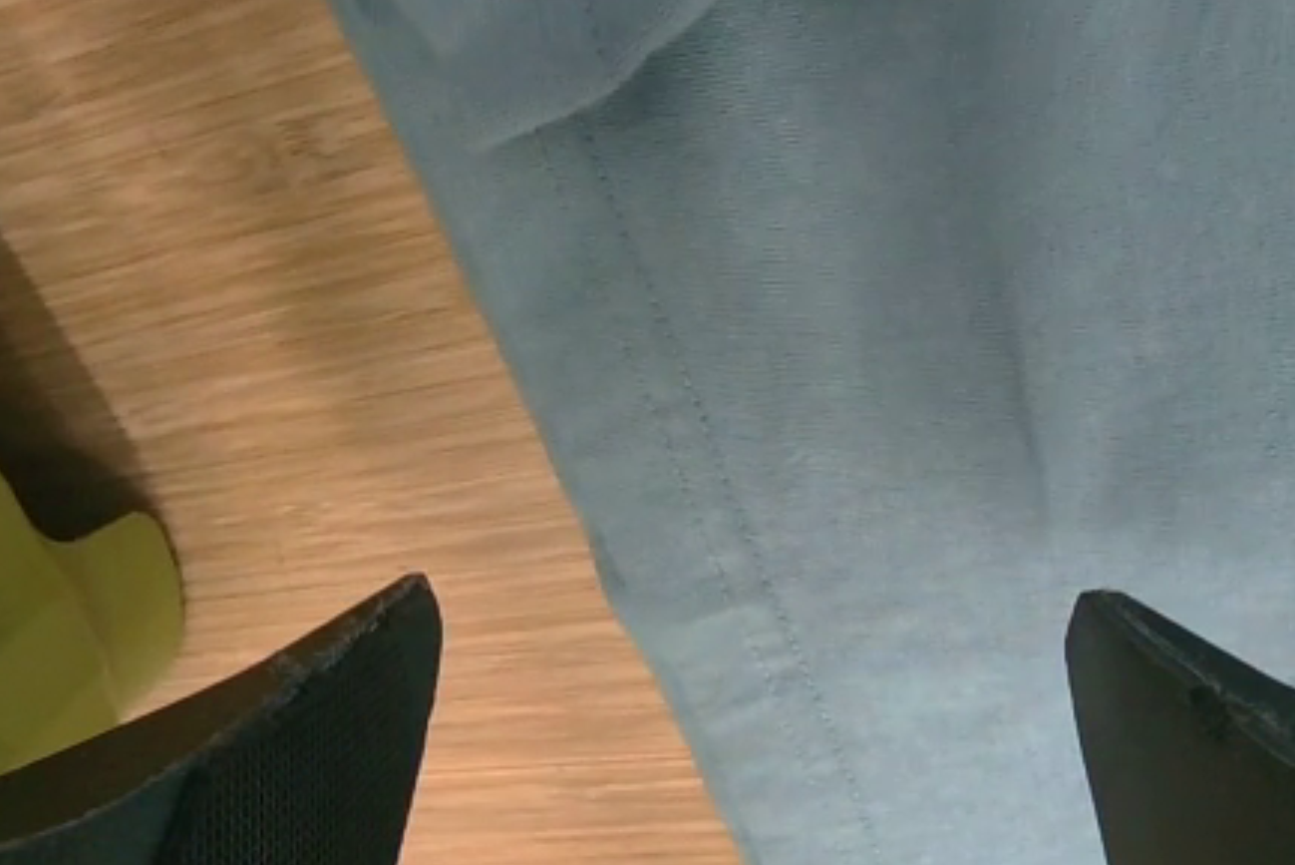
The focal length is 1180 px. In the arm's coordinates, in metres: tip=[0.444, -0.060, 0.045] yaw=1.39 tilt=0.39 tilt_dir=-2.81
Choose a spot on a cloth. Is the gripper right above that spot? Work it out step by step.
Cloth: at (1003, 175)
Spot straight below the gripper: (804, 486)
Offset right in the picture ≈ 0.025 m
Offset up in the picture ≈ 0.049 m
Picture right, in the arm's axes = (cos(yaw), sin(yaw)) = (cos(1.39), sin(1.39)) = (0.180, 0.984)
Picture up, in the arm's axes = (-sin(yaw), cos(yaw)) = (-0.984, 0.180)
Move = offset right × picture right + offset up × picture up = 0.025 × (0.180, 0.984) + 0.049 × (-0.984, 0.180) = (-0.044, 0.033) m
Goal = tip + move = (0.444, -0.060) + (-0.044, 0.033) = (0.400, -0.027) m
Distance to move = √((-0.044)² + 0.033²) = 0.055 m
Lined up (within 0.02 m)? 0.055 ≥ 0.02, so no
